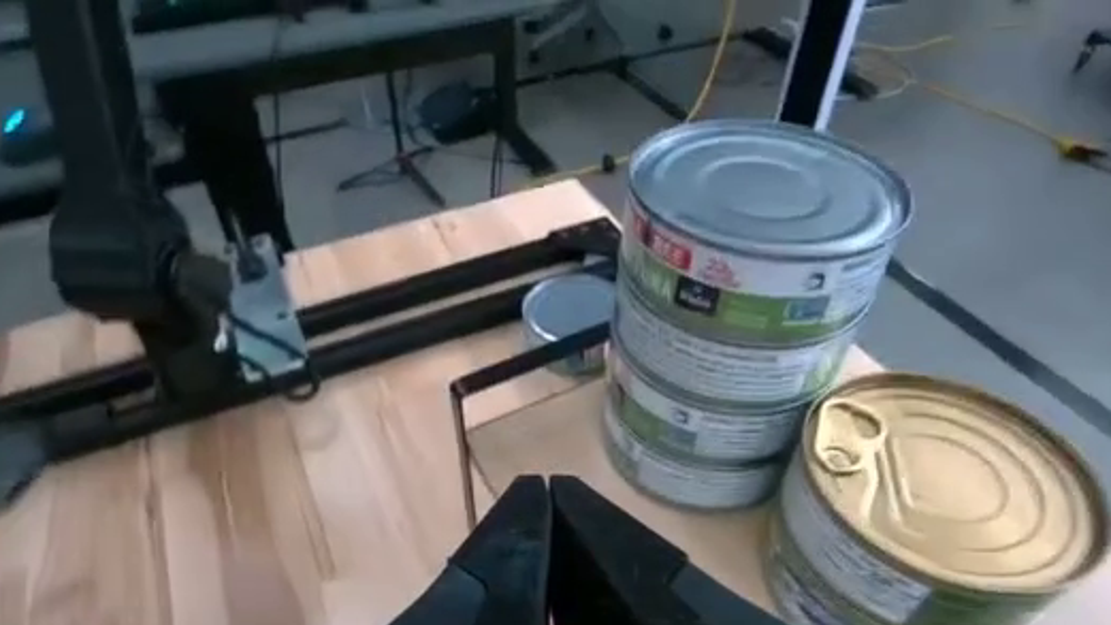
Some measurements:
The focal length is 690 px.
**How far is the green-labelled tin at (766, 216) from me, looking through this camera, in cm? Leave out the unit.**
20.5

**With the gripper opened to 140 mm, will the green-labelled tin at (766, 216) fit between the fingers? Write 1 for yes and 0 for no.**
1

